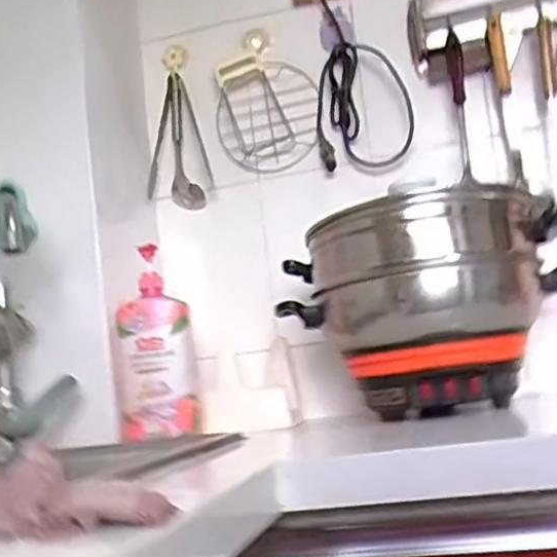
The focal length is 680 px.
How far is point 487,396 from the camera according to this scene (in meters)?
0.807

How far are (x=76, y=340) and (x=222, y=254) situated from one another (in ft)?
0.892

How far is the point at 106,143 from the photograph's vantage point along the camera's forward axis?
42.69 inches

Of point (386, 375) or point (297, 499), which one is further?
point (386, 375)

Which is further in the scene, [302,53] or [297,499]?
[302,53]

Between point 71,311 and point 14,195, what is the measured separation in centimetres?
23.4

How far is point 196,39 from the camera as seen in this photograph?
1116 millimetres

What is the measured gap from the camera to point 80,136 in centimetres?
103.5

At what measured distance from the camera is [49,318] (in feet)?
3.314

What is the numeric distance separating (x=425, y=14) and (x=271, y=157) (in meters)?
0.318

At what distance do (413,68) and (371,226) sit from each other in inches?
13.29

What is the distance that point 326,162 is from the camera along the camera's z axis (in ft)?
3.644

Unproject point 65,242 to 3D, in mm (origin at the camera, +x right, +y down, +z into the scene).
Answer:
(-322, -55, 1049)

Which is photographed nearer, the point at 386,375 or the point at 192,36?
the point at 386,375

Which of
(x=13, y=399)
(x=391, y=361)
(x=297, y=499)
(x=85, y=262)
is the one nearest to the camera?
(x=297, y=499)

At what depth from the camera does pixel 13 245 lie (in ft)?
2.627

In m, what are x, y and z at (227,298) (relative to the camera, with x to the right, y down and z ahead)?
(-0.085, 0.034, 1.150)

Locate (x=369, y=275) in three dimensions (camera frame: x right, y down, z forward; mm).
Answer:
(111, -3, 829)

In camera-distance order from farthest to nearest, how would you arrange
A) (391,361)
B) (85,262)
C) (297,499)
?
(85,262) → (391,361) → (297,499)

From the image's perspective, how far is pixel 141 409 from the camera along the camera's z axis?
954mm

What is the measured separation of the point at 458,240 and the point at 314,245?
19.7 centimetres

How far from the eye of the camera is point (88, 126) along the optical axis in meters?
1.032

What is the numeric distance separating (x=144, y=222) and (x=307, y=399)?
1.300 feet
